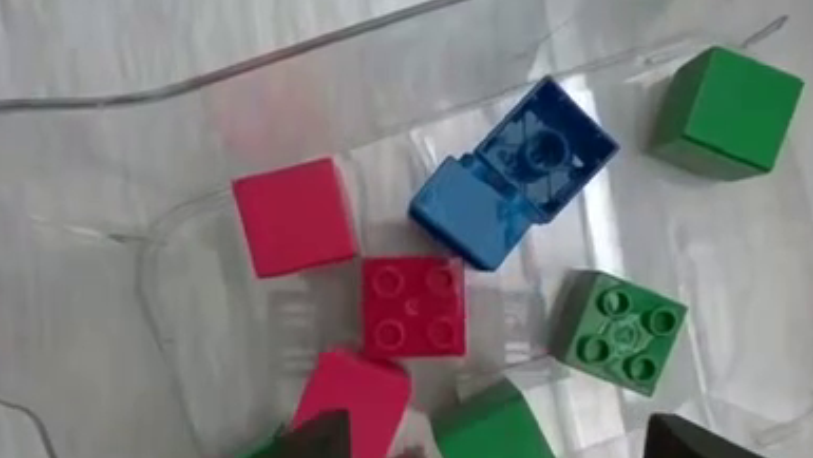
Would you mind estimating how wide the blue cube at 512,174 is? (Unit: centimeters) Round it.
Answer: 3
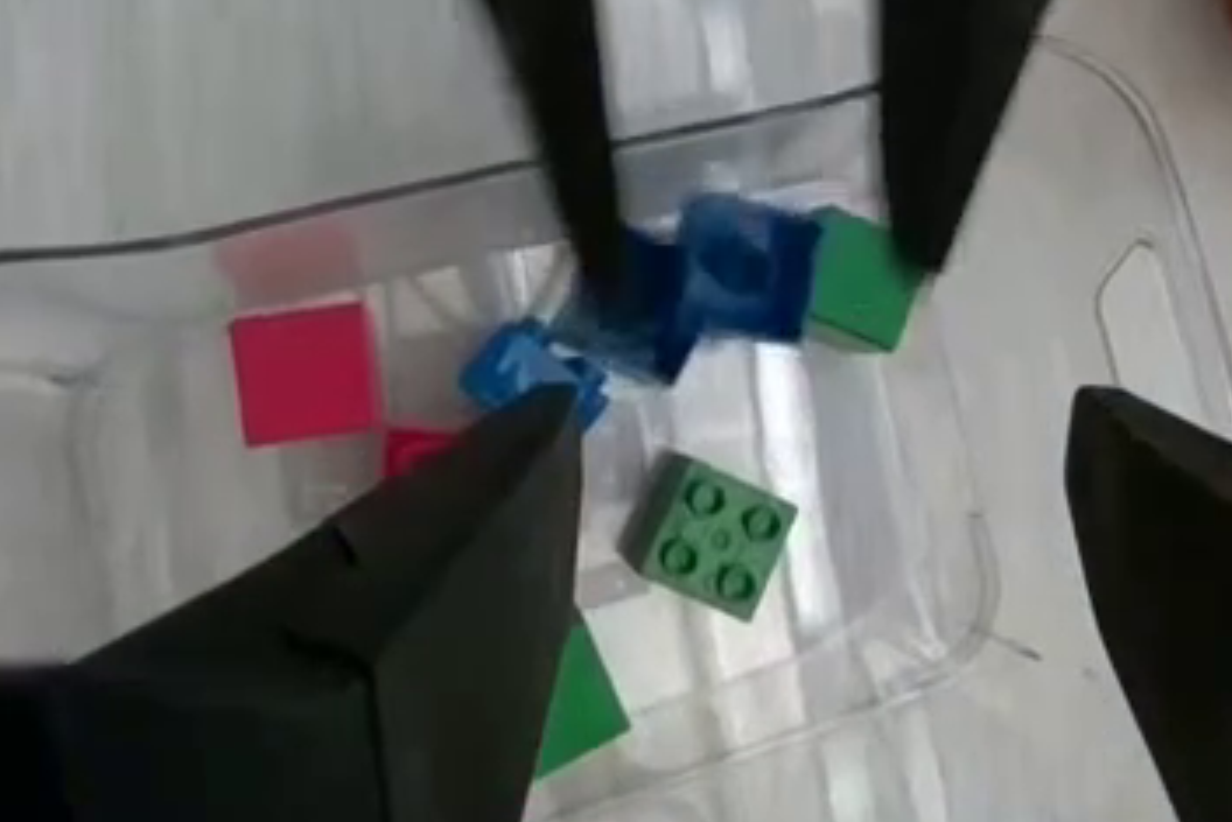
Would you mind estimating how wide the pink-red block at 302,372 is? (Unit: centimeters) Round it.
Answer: 3
